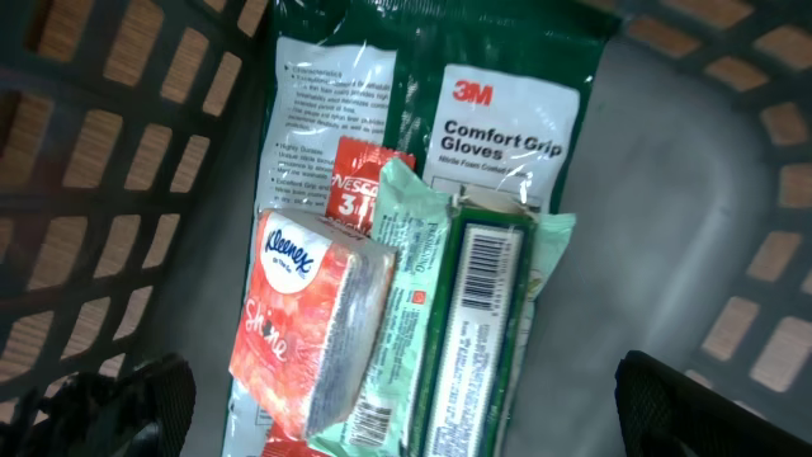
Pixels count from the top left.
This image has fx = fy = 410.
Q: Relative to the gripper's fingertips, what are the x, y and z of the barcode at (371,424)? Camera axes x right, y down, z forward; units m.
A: (-0.014, 0.046, 0.072)
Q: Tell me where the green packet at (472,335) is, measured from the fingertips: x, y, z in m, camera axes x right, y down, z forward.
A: (0.022, 0.001, 0.039)
